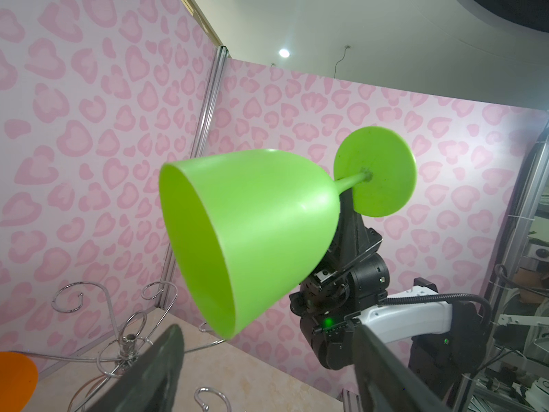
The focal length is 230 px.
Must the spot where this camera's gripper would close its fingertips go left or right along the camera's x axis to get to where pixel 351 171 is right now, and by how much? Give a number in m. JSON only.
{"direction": "right", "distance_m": 0.076}

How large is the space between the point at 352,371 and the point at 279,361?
0.247 m

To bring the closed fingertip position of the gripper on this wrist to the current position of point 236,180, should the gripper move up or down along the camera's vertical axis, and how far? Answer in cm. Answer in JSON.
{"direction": "up", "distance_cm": 6.1}

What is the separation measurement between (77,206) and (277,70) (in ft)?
2.385

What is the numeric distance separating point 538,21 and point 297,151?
230.8cm

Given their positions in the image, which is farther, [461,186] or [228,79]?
[228,79]

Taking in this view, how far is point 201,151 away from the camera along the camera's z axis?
873 mm

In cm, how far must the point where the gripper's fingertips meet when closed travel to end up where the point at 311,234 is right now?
4.8

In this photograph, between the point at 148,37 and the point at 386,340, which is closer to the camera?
the point at 386,340

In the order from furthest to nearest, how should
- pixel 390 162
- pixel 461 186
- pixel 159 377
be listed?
pixel 461 186 → pixel 390 162 → pixel 159 377

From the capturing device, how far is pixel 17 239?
0.425m

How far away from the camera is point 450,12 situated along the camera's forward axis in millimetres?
1732

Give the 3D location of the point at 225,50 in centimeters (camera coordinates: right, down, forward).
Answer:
(-18.4, -54.1, 84.9)

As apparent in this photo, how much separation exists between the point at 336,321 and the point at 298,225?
0.893 feet

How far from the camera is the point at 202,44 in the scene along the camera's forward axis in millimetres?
773

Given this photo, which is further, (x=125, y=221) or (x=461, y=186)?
(x=461, y=186)

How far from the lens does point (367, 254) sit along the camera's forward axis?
0.267m

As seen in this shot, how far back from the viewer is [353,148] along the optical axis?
21.0cm

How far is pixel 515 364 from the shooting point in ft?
2.167

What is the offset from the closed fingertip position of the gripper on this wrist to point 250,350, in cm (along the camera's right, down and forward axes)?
(-8.6, 44.8, 75.4)

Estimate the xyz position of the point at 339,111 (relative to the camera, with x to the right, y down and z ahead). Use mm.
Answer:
(221, -301, 796)

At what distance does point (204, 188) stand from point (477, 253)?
886 mm

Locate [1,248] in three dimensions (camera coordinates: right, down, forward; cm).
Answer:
(-50.7, 7.4, 40.6)

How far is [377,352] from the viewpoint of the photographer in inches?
2.98

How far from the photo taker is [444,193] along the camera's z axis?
0.725 m

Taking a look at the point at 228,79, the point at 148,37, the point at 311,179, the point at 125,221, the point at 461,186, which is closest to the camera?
the point at 311,179

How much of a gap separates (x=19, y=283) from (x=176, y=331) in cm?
60.5
